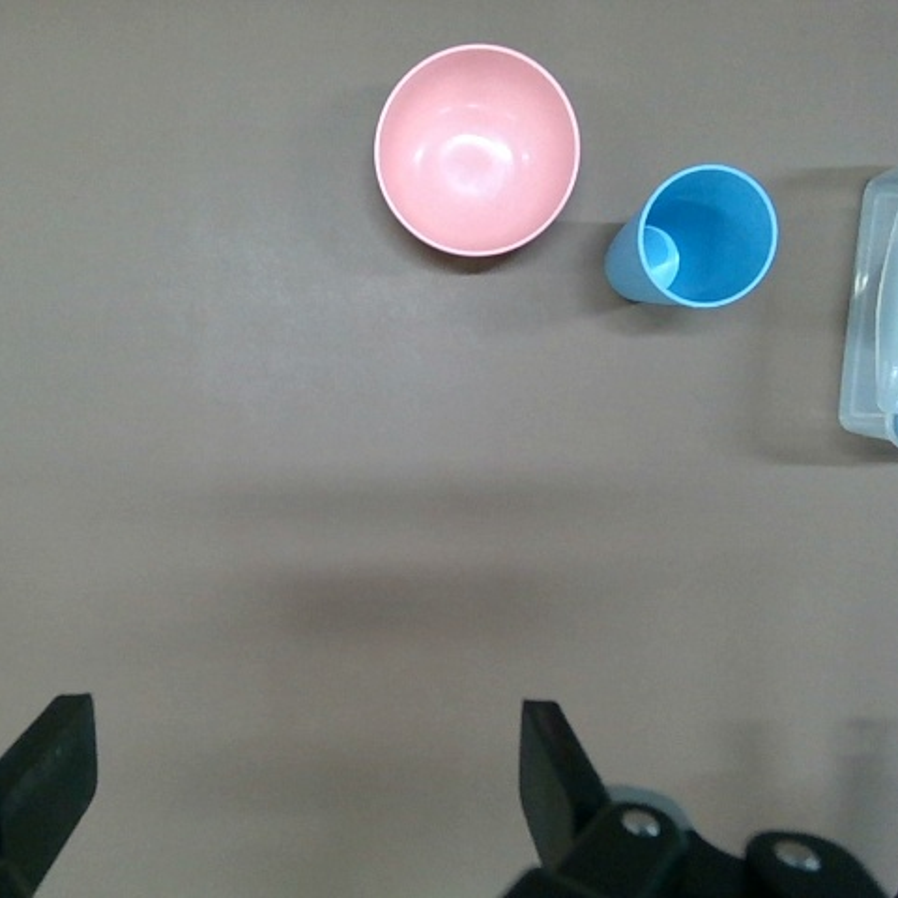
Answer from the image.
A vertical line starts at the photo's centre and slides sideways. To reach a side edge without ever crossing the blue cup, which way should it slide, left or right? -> left
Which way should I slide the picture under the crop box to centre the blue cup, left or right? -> left
